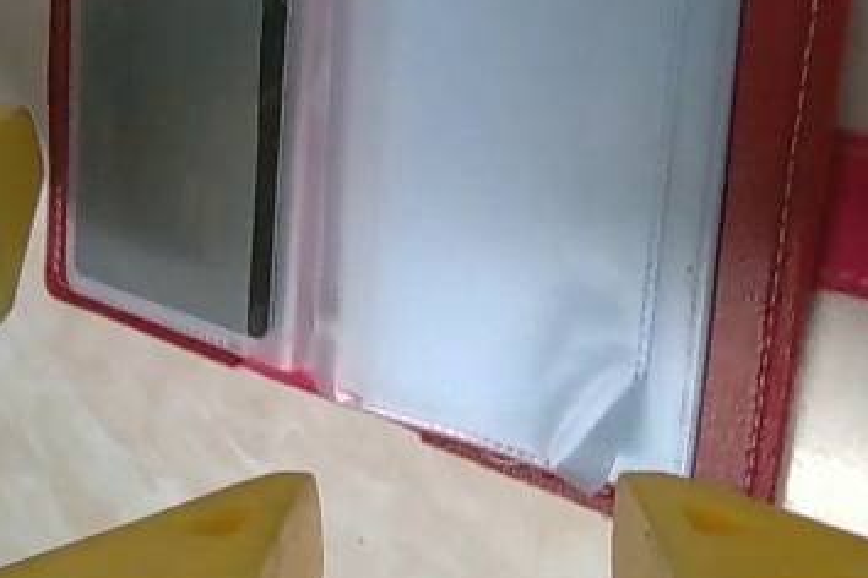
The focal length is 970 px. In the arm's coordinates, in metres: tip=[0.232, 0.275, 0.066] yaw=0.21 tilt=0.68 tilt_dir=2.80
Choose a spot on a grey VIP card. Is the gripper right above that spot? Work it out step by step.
Grey VIP card: at (180, 108)
Spot straight below the gripper: (672, 372)
Offset right in the picture ≈ -0.096 m
Offset up in the picture ≈ 0.034 m
Picture right, in the arm's axes = (cos(yaw), sin(yaw)) = (cos(0.21), sin(0.21)) = (0.978, 0.208)
Picture up, in the arm's axes = (-sin(yaw), cos(yaw)) = (-0.208, 0.978)
Move = offset right * picture right + offset up * picture up = -0.096 * (0.978, 0.208) + 0.034 * (-0.208, 0.978) = (-0.101, 0.013) m
New position = tip + move = (0.232, 0.275) + (-0.101, 0.013) = (0.131, 0.288) m
Distance to move = sqrt((-0.101)^2 + 0.013^2) = 0.102 m
Lined up (within 0.02 m)? 0.102 >= 0.02, so no
